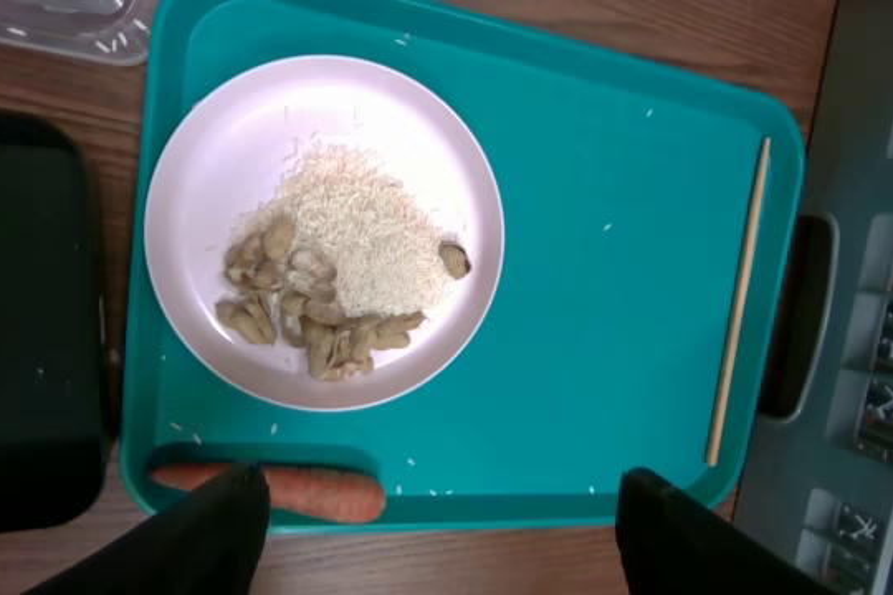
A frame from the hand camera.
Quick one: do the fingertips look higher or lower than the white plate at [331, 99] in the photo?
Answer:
lower
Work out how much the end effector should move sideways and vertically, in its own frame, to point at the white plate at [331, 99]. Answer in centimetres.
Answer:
5.9 left, 4.2 up
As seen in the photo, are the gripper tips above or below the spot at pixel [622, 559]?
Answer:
above
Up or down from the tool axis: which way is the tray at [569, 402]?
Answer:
down
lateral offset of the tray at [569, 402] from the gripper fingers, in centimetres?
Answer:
8.4 right
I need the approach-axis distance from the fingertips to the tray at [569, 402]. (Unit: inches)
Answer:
8.8
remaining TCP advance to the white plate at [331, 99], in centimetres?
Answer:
22.9
